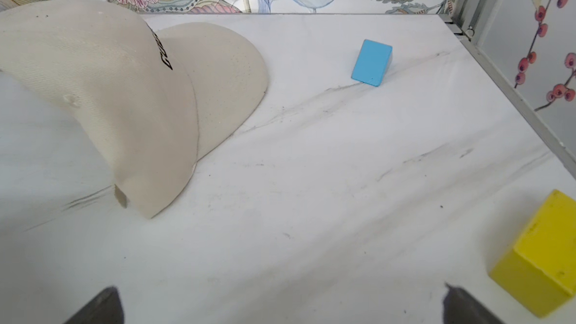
Q: Euclidean distance to the gripper's fingertips: which is smaller, that of the cream baseball cap at pixel <161, 93> or that of the blue block at pixel <375, 56>? Name the object.
A: the cream baseball cap
Q: How should the gripper move sideways to get away from the yellow block at pixel <540, 271>: to the left or to the right?
A: left
Q: Down or up in the picture: which way must the yellow block at pixel <540, 271> go to end up at the blue block at pixel <375, 56>?
A: up
Q: The blue block at pixel <375, 56> is the target. Does the yellow block at pixel <540, 271> need to go farther from the camera or closer to it to reach it? Answer with one word.
A: farther
